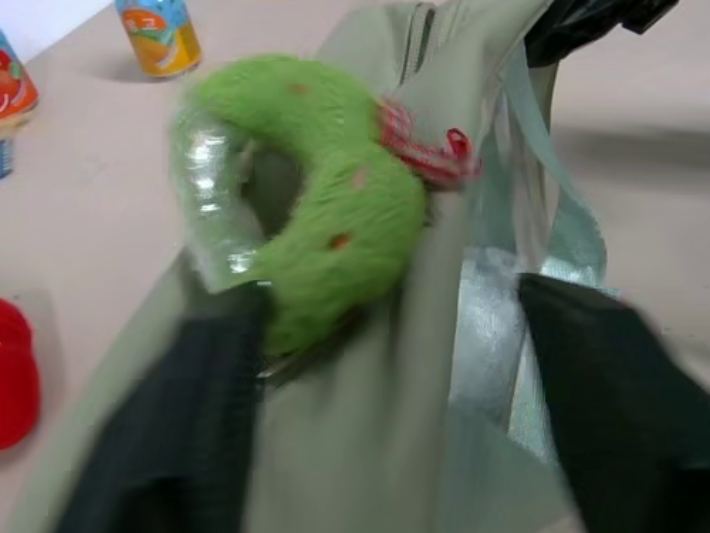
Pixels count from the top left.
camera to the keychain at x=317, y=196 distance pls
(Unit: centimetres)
About 11.5 centimetres.
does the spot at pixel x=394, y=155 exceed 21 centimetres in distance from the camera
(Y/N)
N
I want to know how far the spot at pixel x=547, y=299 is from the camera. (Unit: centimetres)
Estimated at 9.2 centimetres.
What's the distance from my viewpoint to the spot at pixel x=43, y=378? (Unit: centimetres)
I'd say 29.8 centimetres.
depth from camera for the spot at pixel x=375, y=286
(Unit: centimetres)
Depth: 11.2 centimetres.
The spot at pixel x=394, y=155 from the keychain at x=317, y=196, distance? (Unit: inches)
It's about 0.8 inches.
